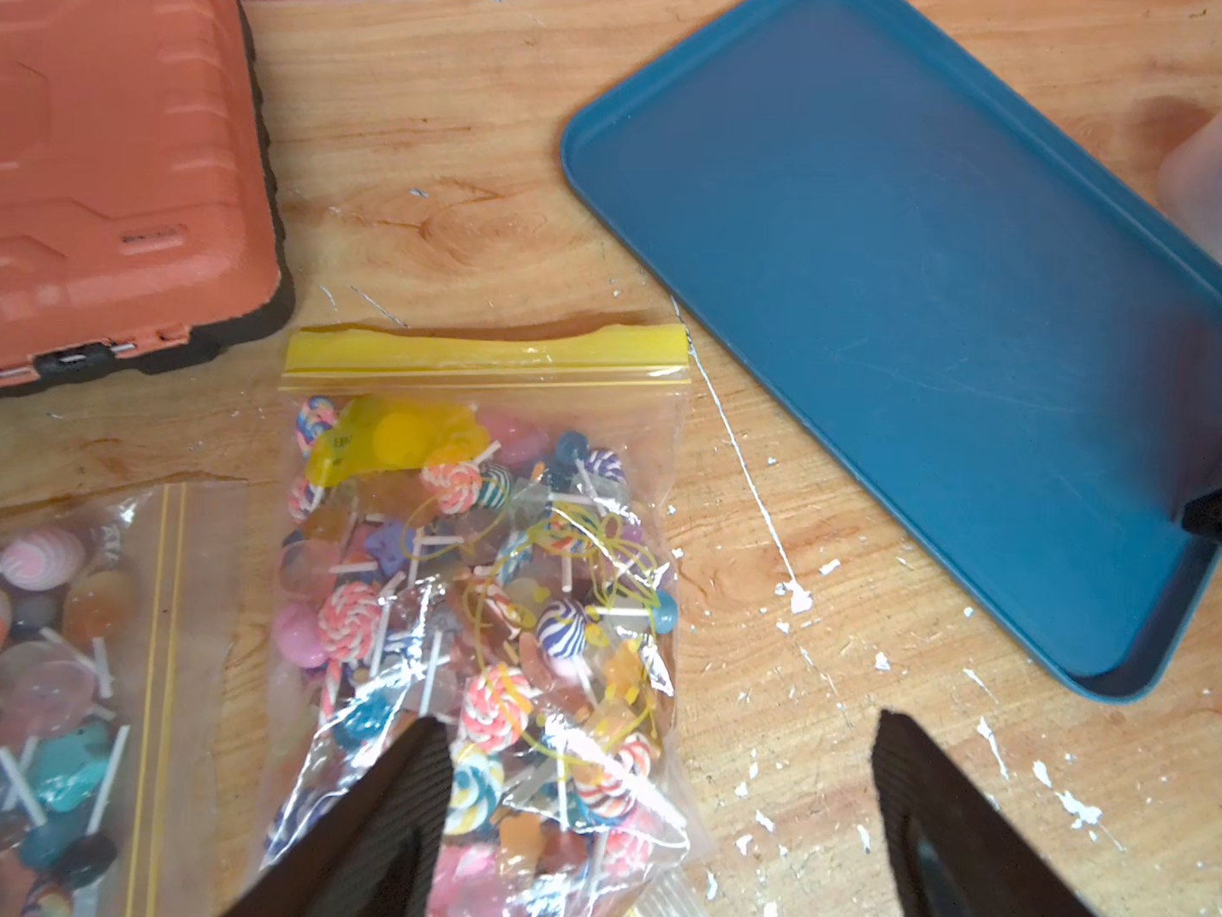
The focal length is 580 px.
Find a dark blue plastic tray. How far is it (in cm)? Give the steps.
Location: (890, 278)
Endpoints: (700, 30), (1221, 551)
Size in the image = sqrt((1221 - 700)^2 + (551 - 30)^2) = 737 px
Physical size: about 39.2 cm
Distance = focal length * physical size / size in the image = 580 * 39.2 / 737 = 30.8 cm
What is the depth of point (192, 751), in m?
0.207
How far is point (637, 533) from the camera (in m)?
0.237
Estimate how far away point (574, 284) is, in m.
0.294
